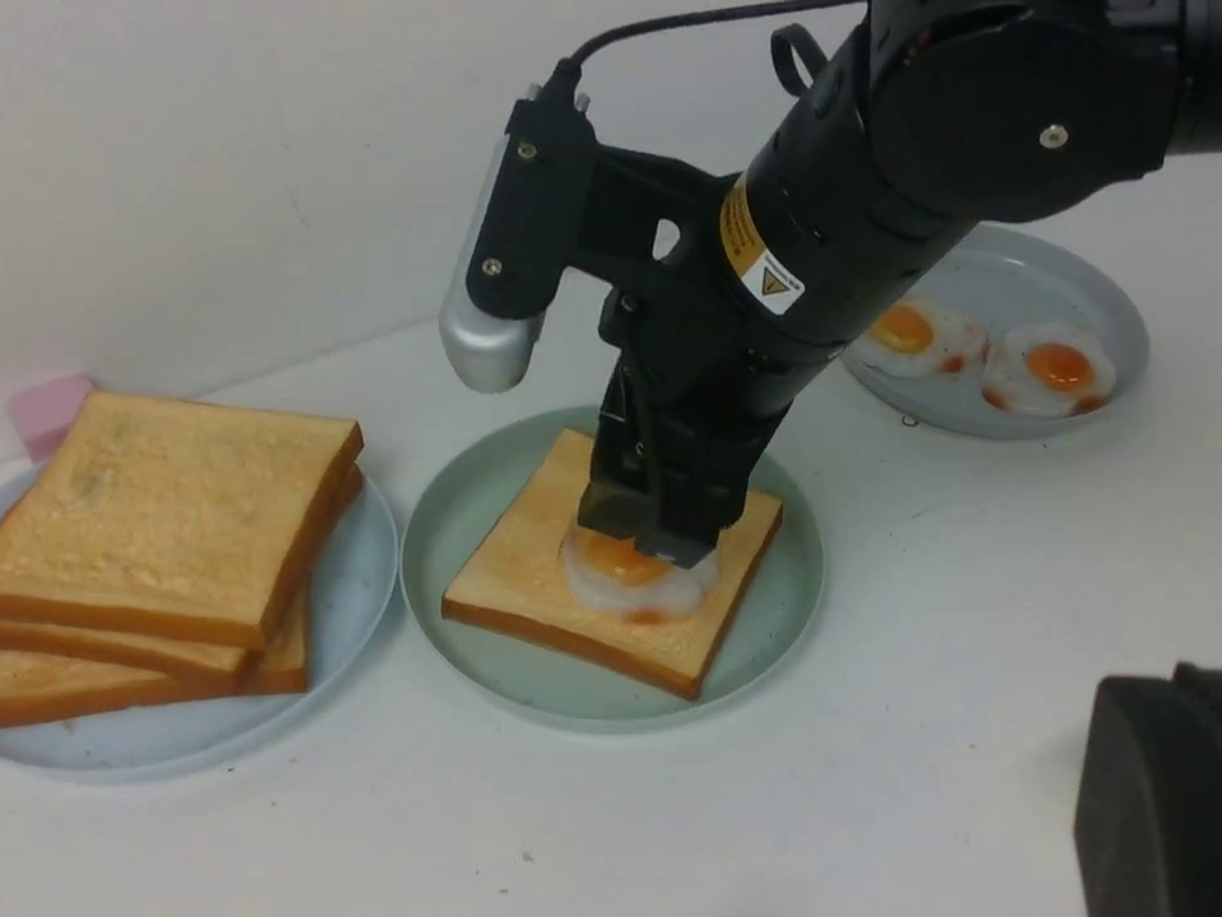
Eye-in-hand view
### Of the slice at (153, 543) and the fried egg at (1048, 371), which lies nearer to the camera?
the slice

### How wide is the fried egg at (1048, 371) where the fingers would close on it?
7.6 cm

